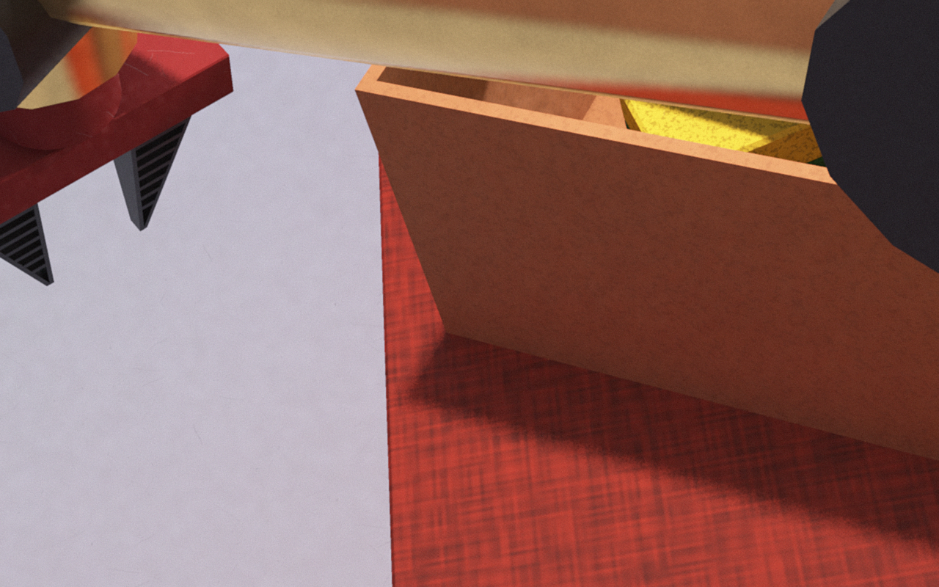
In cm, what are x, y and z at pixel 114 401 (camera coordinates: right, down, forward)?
(-40.3, 12.3, 207.5)

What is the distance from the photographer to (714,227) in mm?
747

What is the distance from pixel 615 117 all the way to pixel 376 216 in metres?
1.202

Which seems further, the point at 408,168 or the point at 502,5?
the point at 408,168

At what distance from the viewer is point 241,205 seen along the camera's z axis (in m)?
2.233

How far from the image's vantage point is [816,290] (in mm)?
749

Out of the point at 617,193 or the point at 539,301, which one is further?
the point at 539,301

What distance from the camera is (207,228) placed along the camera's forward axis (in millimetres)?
2221

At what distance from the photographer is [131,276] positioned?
2.198 metres

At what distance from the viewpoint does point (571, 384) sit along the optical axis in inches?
34.50

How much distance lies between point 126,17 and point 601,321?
12.20 inches

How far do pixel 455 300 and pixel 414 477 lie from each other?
3.50 inches

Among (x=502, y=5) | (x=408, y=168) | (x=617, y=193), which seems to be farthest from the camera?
(x=408, y=168)

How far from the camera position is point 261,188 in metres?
2.244

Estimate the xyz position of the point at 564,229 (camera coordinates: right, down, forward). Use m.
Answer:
(0.041, -0.028, 0.798)

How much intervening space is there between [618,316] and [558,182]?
0.288 feet

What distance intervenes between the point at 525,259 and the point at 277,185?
144.0cm

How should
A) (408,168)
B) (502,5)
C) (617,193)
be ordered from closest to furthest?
(502,5)
(617,193)
(408,168)

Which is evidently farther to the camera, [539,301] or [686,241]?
[539,301]

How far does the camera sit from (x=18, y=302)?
7.260ft

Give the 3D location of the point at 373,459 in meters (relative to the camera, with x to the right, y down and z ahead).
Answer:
(-0.101, 0.176, 1.938)

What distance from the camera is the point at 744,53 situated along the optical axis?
443 mm

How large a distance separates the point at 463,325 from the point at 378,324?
45.70 inches
